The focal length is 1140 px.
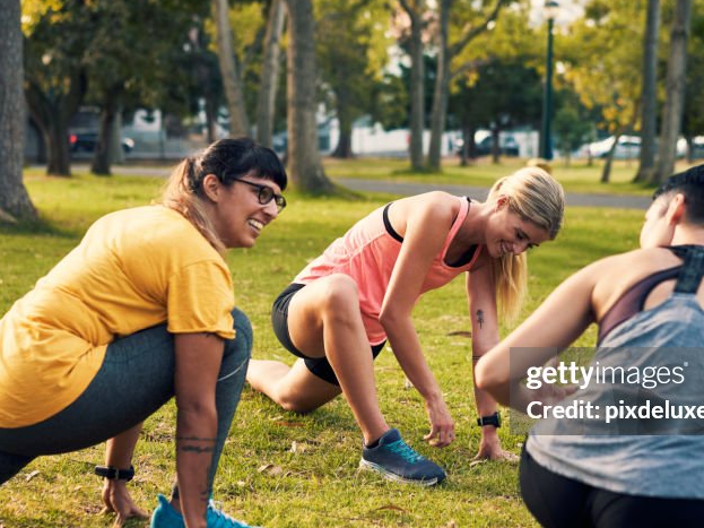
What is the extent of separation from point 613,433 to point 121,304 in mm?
1669

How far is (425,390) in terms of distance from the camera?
5074 mm

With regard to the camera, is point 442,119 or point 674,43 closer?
point 674,43

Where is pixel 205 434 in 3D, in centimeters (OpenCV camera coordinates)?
(-46, 54, 364)

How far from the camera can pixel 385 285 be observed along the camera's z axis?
549cm

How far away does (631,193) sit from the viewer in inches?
1144

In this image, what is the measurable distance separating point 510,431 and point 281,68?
49.5 m

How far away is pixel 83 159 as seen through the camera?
171 ft

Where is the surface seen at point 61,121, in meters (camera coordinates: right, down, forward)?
(-8.05, -3.95, 32.04)

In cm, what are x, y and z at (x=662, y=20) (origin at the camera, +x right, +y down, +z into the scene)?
(1083, -847, 3944)

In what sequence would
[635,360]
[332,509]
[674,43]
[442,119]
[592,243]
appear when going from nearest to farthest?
1. [635,360]
2. [332,509]
3. [592,243]
4. [674,43]
5. [442,119]

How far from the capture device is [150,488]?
4.91m

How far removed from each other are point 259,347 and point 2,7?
27.7 feet

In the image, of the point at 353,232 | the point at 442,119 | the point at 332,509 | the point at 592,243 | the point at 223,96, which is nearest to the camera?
the point at 332,509

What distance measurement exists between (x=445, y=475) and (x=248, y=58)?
33.9 m

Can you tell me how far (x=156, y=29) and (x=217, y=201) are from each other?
28515 millimetres

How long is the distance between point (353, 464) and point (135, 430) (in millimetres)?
1425

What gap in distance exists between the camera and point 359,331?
16.7 ft

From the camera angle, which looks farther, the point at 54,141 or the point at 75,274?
the point at 54,141

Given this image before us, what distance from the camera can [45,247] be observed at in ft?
43.5

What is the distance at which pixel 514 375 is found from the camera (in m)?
3.05

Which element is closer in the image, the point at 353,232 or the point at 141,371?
the point at 141,371

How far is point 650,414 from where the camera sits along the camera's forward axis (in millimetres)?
2720
